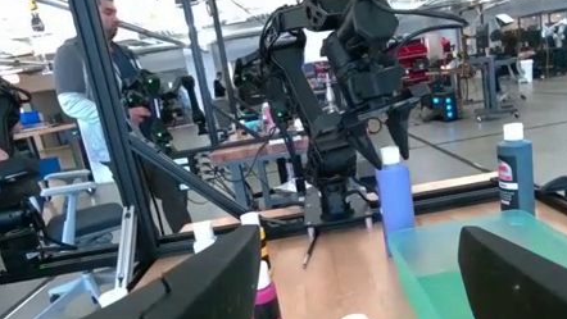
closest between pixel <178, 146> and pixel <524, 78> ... pixel <178, 146>
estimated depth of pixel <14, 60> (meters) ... 4.96
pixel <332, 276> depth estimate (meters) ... 0.59
